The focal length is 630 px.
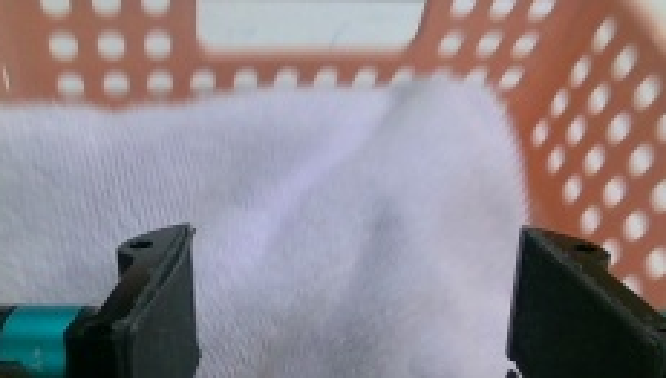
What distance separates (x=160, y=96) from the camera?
23.1 centimetres

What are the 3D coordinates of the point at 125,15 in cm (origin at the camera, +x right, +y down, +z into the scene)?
(-6.9, -5.7, 20.7)

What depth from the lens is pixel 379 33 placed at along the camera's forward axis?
1.098 ft

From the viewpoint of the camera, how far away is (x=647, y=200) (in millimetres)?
214

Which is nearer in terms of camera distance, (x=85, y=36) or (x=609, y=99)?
(x=85, y=36)

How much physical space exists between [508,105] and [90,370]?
227mm

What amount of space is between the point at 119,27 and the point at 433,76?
0.11 metres

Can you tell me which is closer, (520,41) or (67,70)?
(67,70)

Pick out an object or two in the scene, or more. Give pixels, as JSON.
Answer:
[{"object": "white folded towel", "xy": [333, 330]}]

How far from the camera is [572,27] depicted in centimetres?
24.2

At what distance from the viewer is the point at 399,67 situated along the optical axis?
0.791 feet

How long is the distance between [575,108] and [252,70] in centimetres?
12.2

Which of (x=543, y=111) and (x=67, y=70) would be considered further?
(x=543, y=111)

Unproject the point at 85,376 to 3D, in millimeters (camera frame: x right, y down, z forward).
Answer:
(-28, 21, 66)

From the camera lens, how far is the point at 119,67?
0.22 m

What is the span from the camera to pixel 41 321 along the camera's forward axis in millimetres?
74

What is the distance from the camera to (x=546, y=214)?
259 mm
